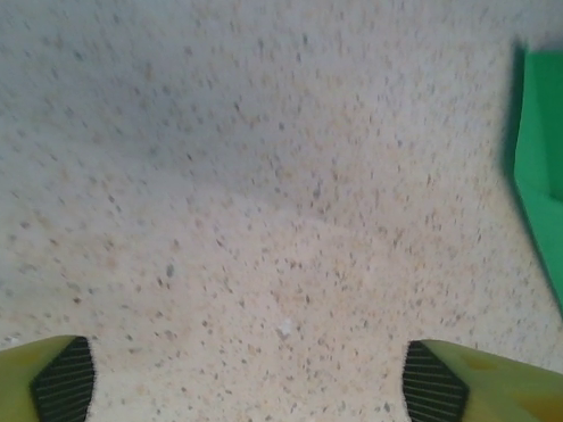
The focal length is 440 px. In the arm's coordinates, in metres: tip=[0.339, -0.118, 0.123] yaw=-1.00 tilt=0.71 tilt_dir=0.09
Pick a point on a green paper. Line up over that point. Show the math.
Green paper: at (562, 134)
Spot straight below the gripper: (156, 308)
Gap right in the picture ~ 0.247 m
Gap up in the picture ~ 0.100 m
Picture right, in the arm's axes = (cos(yaw), sin(yaw)) = (cos(-1.00), sin(-1.00)) = (0.540, -0.841)
Picture up, in the arm's axes = (-sin(yaw), cos(yaw)) = (0.841, 0.540)
Move = gap right * picture right + gap up * picture up = 0.247 * (0.540, -0.841) + 0.100 * (0.841, 0.540) = (0.217, -0.154) m
New position = tip + move = (0.339, -0.118) + (0.217, -0.154) = (0.556, -0.272) m
Length of the move = sqrt(0.217**2 + (-0.154)**2) = 0.266 m
Lined up before the move (within 0.02 m)? 0.266 >= 0.02, so no
